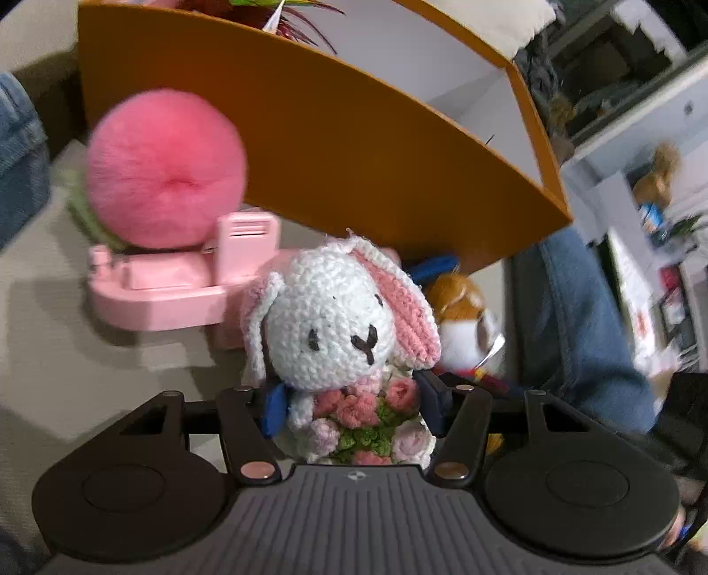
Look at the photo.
Query: Let me know the depth of the surface at (461, 27).
Options: 416 mm | 211 mm
Result: 211 mm
Query: Let me know the depth of the surface at (392, 338).
Options: 118 mm | 27 mm | 73 mm | 45 mm
Result: 118 mm
Query: Let me know the depth of the surface at (504, 373).
Options: 267 mm | 805 mm | 1398 mm | 464 mm
Result: 267 mm
Query: Let me know the depth of the surface at (442, 272).
Options: 195 mm | 420 mm
Result: 195 mm
